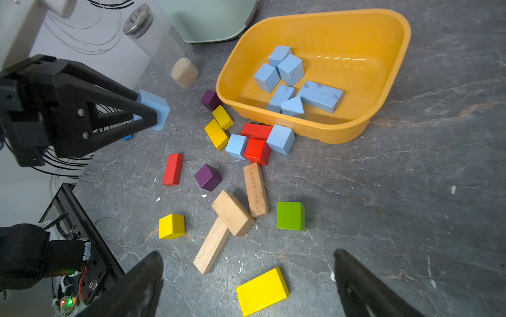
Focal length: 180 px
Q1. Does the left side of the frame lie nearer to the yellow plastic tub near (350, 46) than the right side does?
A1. no

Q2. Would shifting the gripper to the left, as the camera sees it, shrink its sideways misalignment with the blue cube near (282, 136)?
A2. no

